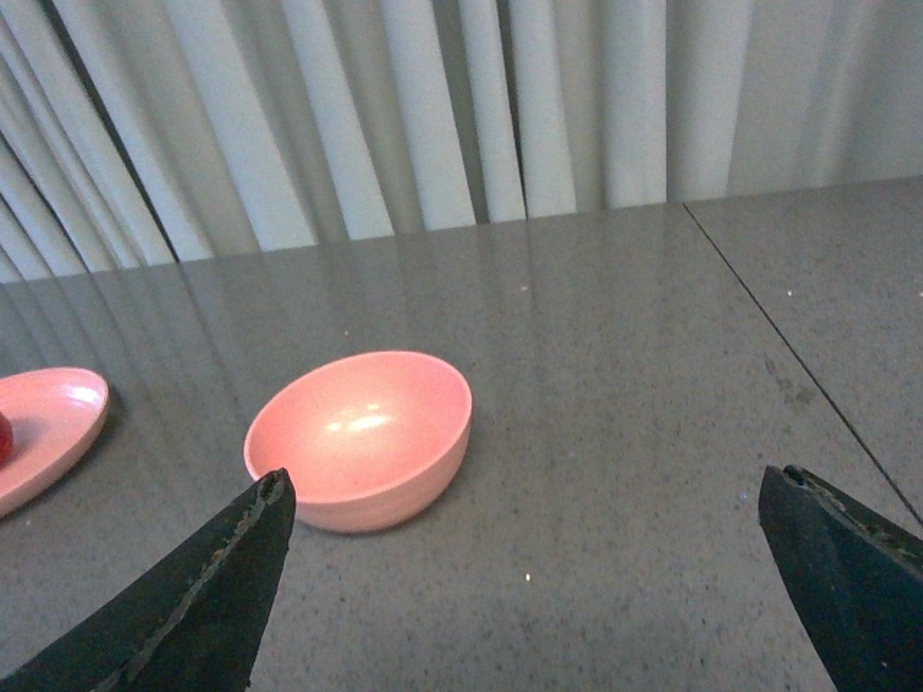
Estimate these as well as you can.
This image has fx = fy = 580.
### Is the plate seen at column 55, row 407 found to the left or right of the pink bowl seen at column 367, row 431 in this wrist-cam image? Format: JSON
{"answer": "left"}

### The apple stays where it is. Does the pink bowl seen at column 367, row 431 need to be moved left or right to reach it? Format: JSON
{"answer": "left"}

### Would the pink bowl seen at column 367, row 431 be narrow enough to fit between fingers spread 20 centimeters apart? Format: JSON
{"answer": true}

